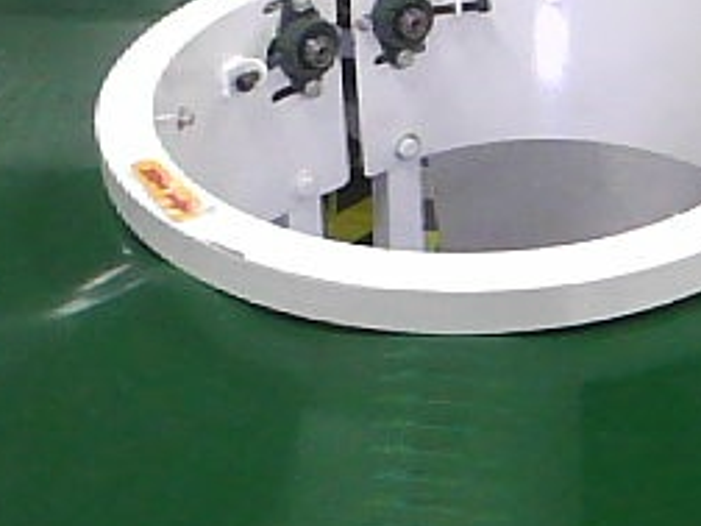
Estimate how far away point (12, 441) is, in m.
0.77
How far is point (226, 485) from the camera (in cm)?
73.2
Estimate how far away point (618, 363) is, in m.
0.82
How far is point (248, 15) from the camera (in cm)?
120.2
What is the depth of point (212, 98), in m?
1.18
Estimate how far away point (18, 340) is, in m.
0.84
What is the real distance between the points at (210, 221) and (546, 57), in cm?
56.8
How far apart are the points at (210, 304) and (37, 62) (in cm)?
42.7
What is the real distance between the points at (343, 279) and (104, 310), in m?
0.16
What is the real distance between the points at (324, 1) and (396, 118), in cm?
16.1
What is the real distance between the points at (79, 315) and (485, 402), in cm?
27.6
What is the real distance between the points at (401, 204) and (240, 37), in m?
0.30
